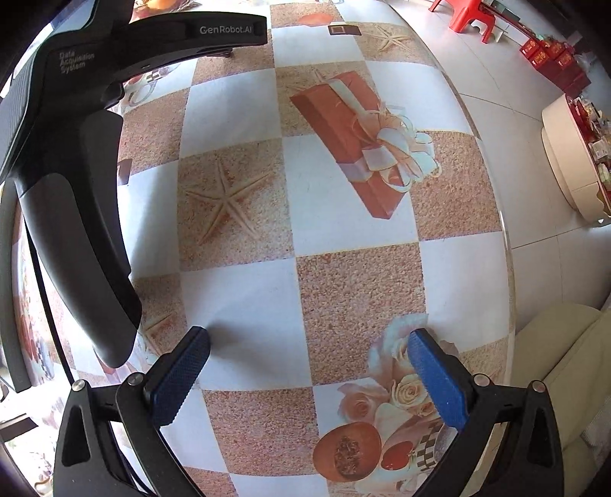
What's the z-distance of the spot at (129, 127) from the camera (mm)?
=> Roughly 134 millimetres.
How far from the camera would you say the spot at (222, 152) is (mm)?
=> Roughly 133 millimetres.
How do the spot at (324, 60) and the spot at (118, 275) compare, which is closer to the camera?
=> The spot at (118, 275).
